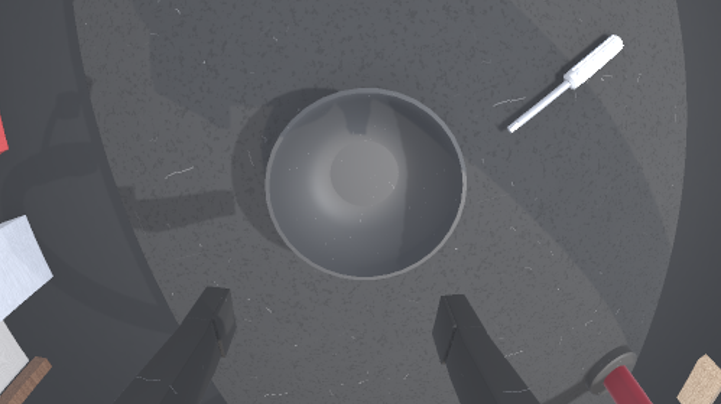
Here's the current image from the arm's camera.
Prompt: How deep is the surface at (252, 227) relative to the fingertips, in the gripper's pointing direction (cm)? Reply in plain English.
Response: Measured along the approach axis, the fingertips are short of the surface at (252, 227) by 17.0 cm.

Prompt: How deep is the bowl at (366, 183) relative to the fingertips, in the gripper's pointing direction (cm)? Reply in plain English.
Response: Measured along the approach axis, the fingertips are short of the bowl at (366, 183) by 16.5 cm.

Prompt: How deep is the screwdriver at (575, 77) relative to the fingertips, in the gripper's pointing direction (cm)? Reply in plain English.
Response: Measured along the approach axis, the fingertips are short of the screwdriver at (575, 77) by 15.2 cm.

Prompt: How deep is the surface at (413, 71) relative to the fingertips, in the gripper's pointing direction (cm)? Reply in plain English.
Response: Measured along the approach axis, the fingertips are short of the surface at (413, 71) by 17.0 cm.

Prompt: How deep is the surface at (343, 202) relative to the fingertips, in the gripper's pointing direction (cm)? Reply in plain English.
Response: Measured along the approach axis, the fingertips are short of the surface at (343, 202) by 16.5 cm.

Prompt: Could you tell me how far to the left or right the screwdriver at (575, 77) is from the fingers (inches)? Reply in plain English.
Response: Measured left/right from the fingertips, the screwdriver at (575, 77) sits 7.8 in right.

